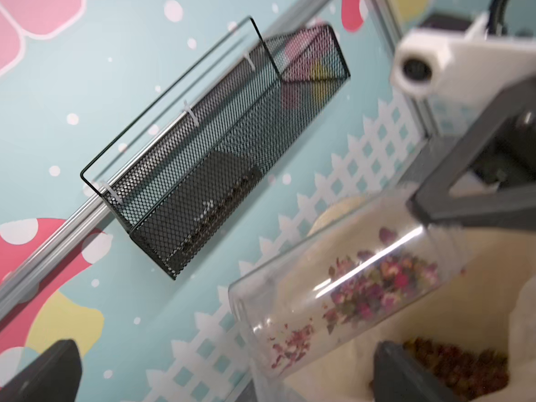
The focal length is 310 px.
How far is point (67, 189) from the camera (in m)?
0.46
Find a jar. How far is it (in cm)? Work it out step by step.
Location: (375, 260)
Endpoints: (244, 338), (429, 225)
Size in pixels = √((429 − 244)² + (338 − 225)²) = 217 px
Physical size ≈ 10.7 cm
Distance from the camera = focal length × physical size / size in pixels = 310 × 10.7 / 217 = 15.3 cm
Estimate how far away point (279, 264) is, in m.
0.17
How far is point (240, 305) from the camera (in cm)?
16.6
